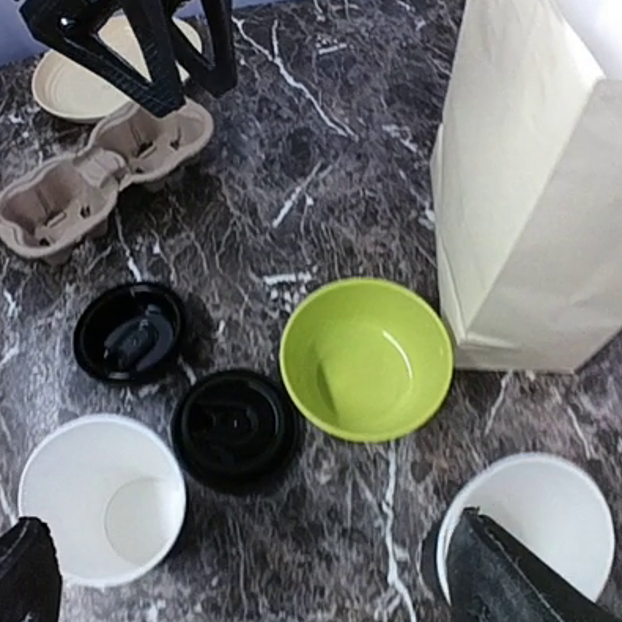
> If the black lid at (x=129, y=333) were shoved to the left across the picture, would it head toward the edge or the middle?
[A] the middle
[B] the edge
[B]
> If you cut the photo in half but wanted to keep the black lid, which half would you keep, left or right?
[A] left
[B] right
[A]
